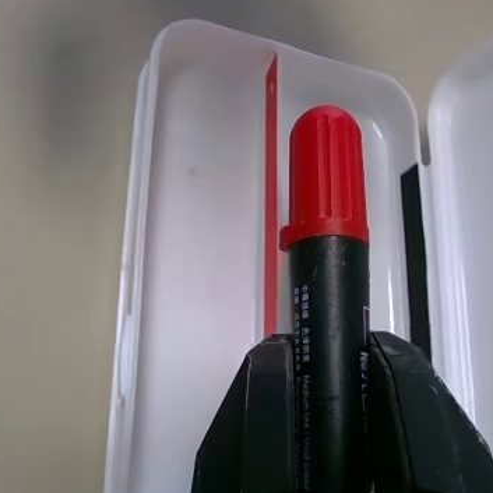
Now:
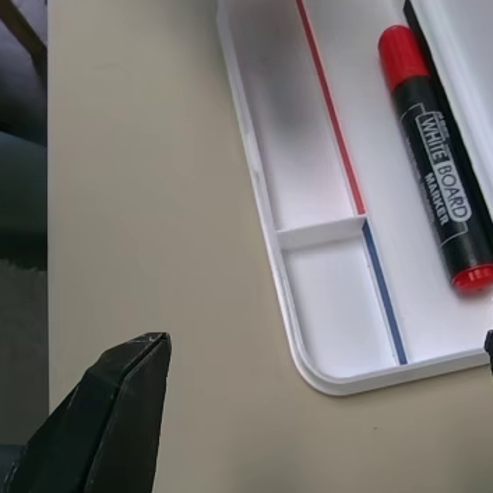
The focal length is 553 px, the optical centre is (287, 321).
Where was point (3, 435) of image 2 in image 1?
out of view
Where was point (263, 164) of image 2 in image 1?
[141, 358]
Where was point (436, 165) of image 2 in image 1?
hidden
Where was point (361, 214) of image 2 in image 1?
hidden
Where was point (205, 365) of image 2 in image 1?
out of view
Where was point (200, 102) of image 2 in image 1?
[71, 210]
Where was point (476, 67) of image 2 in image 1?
[478, 318]
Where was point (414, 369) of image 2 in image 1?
out of view
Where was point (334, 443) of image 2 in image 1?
out of view
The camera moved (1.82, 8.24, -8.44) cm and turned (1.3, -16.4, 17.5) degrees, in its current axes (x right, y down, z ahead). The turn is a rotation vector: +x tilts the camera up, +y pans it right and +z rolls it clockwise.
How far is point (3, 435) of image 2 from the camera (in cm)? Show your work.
Same point in image 1: out of view, so can't triangulate
Depth ≈ 90.4 cm
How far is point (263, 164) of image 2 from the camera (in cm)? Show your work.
Same point in image 1: (141, 358)
Lens distortion: small
With the camera's turn undone = (141, 358) rotated by (-1.3, 16.4, -17.5) degrees = (319, 387)
Parallax in y = 387 − 164 = 223 px
Pixels from centre = 387 − 321 = 66 px
Depth = (focal length × move down − pixels from centre × move ahead) / parallax = (553 × 8.24 − 66 × (-8.44)) / 223 = (4556.72 − (-557.04)) / 223 = 5113.76 / 223 = 22.9 cm
